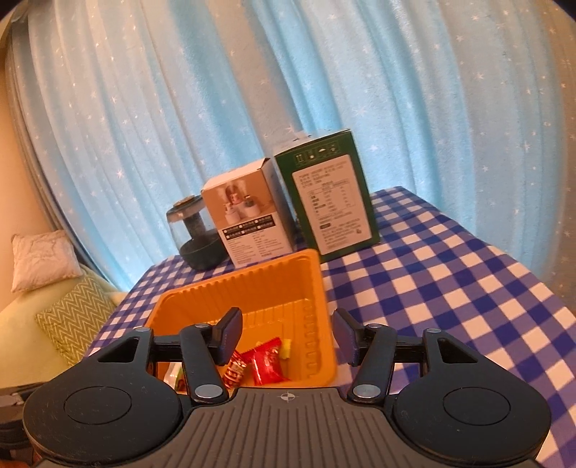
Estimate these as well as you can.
Depth to the spot at column 75, row 164, please. No need to be exact. About 95 centimetres.
Of the spot at column 89, row 243 and the spot at column 147, row 363, which lies nearer to the camera? The spot at column 147, row 363.
What's the z-distance of the spot at column 494, row 288 from the camera? No need to be exact. About 27 centimetres.
Where along the depth axis is the spot at column 328, row 247, counting from the camera? No need to be exact. About 46 centimetres.
What is the depth value of the spot at column 87, row 320? No need to be exact. About 97 centimetres.
